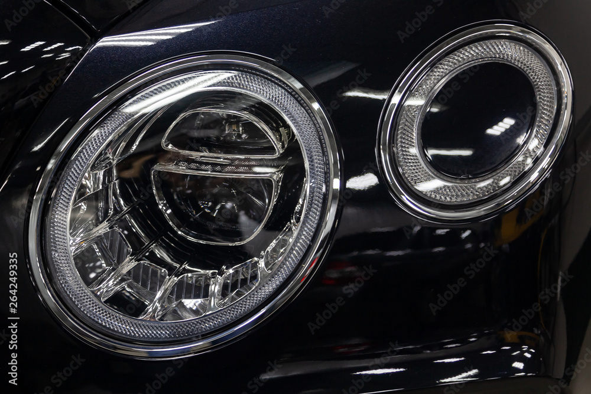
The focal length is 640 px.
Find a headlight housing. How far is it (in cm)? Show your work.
Position in the image: (186, 207)
Edge pixels: (61, 318), (311, 95)
Size in pixels = sqrt((311 - 61)**2 + (318 - 95)**2) = 335 px
Real size ~ 22.2 cm
Distance = focal length * real size / size in pixels = 640 * 22.2 / 335 = 42.4 cm
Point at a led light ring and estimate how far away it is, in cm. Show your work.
Position in the image: (287, 267)
Edge pixels: (62, 322), (325, 116)
Size in pixels = sqrt((325 - 62)**2 + (322 - 116)**2) = 334 px
Real size ~ 21.8 cm
Distance = focal length * real size / size in pixels = 640 * 21.8 / 334 = 41.8 cm
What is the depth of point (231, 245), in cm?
43.9
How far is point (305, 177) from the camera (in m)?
0.424
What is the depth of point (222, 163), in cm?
41.8
